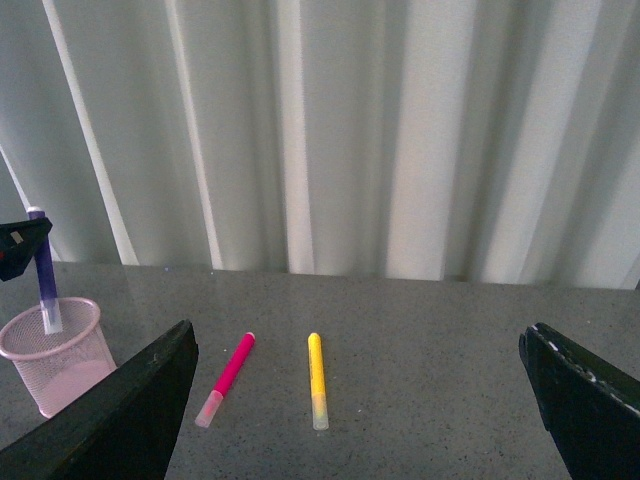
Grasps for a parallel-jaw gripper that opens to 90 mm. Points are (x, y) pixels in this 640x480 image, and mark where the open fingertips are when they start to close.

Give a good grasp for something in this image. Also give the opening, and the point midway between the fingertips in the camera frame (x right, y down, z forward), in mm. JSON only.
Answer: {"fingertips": [[301, 375], [331, 374]], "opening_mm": 34, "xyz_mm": [-4, 150, 457]}

